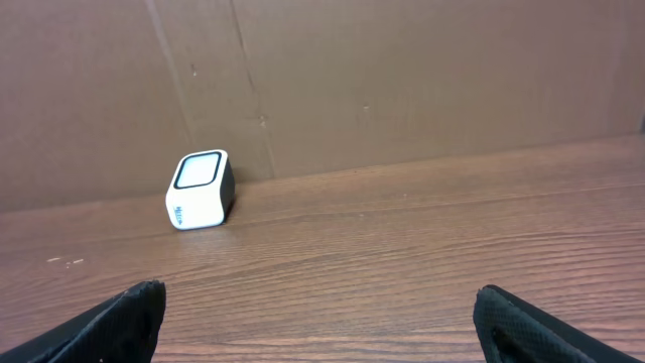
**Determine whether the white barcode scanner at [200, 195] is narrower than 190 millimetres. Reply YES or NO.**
YES

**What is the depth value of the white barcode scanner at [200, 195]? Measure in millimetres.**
505 millimetres

